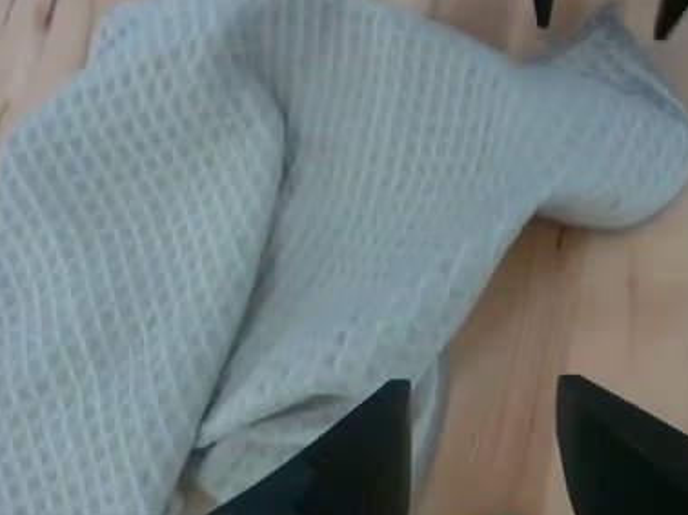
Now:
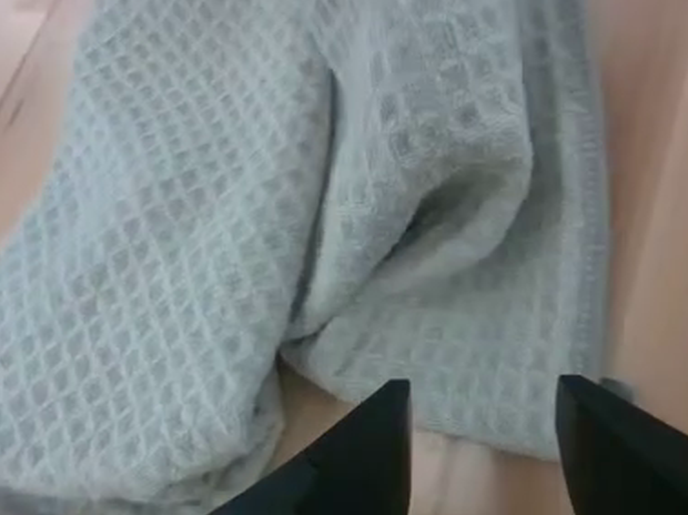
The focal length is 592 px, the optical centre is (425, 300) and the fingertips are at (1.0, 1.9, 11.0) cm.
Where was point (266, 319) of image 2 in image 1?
[185, 428]
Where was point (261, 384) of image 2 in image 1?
[175, 480]
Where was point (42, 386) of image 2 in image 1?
out of view
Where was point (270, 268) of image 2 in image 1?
[194, 385]
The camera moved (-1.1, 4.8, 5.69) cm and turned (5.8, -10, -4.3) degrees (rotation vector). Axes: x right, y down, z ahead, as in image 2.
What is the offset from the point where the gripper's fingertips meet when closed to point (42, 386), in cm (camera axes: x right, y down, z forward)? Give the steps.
Same point in image 1: out of view, so can't triangulate
Depth: about 15.8 cm
Right of the camera: about -10.4 cm
Down from the camera: about 2.3 cm
From the fingertips = (right, down, depth) - fingertips = (-10.4, 2.3, 15.8) - (1.0, 1.9, 11.0) = (-11.4, 0.4, 4.8) cm
Is that point where the fingertips would close? no
